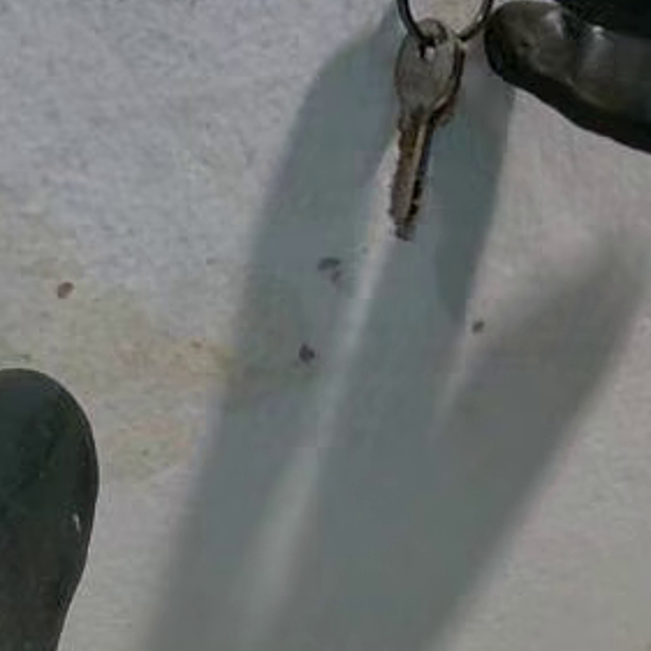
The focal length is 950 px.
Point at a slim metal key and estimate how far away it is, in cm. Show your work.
Location: (434, 56)
Opposite edges: (397, 233), (439, 21)
Apparent size = sqrt((439 - 397)^2 + (233 - 21)^2) = 216 px
True size ≈ 5.1 cm
Distance = focal length * true size / apparent size = 950 * 5.1 / 216 = 22.4 cm
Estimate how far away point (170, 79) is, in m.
0.205
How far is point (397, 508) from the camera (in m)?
0.291
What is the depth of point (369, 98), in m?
0.224
